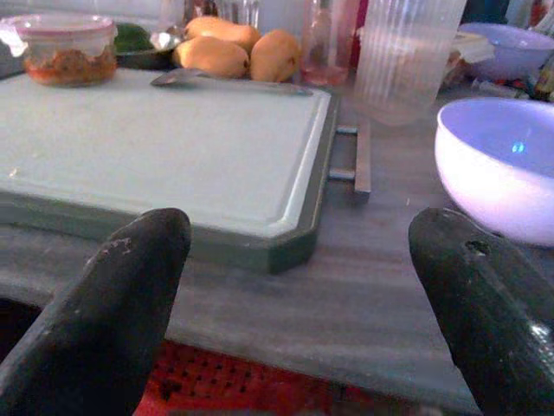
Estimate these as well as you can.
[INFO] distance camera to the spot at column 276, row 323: 15.9 centimetres
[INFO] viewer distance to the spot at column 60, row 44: 34.0 centimetres
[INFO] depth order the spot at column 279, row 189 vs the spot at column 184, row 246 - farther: The spot at column 279, row 189
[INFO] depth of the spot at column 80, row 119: 29.1 centimetres
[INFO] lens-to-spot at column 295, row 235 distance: 17.8 centimetres
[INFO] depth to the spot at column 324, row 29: 44.7 centimetres
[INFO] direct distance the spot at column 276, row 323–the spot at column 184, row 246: 7.9 centimetres
